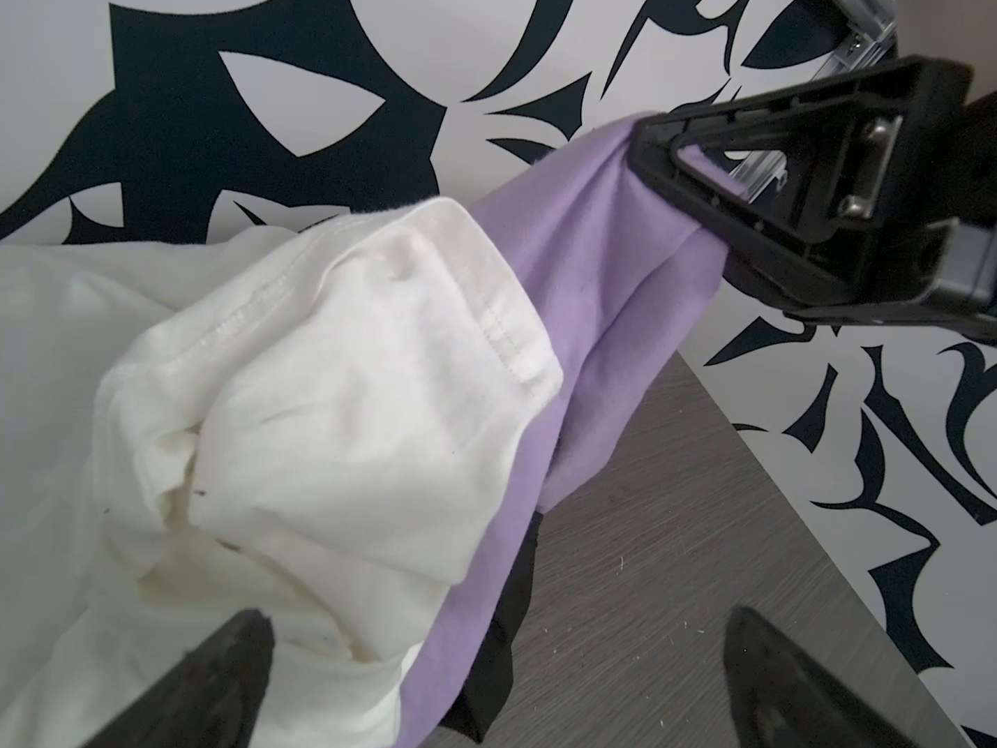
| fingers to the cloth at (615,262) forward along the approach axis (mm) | 102 |
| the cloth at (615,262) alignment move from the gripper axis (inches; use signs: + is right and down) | 1.8, -1.8 |
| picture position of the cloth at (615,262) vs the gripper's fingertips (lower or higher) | higher |
